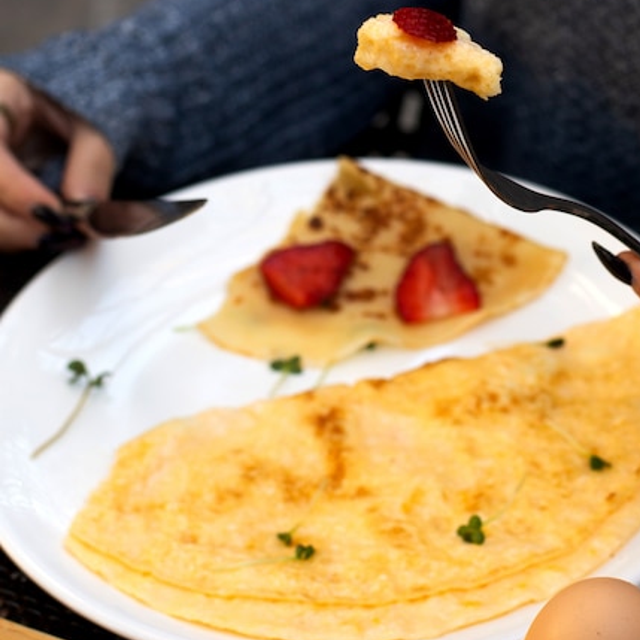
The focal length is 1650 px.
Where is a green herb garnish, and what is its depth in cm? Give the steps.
Pixel: (79, 405)
Endpoints: (38, 455), (88, 370)
Span in the image = sqrt((88 - 38)**2 + (455 - 370)**2) = 99 px
Real span ~ 4.0 cm
Depth = focal length * real span / span in the image = 1650 * 4.0 / 99 = 66.7 cm
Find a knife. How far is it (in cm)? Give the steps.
Pixel: (129, 215)
Endpoints: (63, 218), (205, 202)
Span in the image = sqrt((205 - 63)**2 + (218 - 202)**2) = 143 px
Real span ~ 6.0 cm
Depth = focal length * real span / span in the image = 1650 * 6.0 / 143 = 69.2 cm
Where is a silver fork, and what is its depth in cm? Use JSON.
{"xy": [510, 185], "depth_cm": 51.8}
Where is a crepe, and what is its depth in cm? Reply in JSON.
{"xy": [399, 491], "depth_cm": 62.7}
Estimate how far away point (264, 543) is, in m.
0.602
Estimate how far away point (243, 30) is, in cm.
80.9
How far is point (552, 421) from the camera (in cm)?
65.4
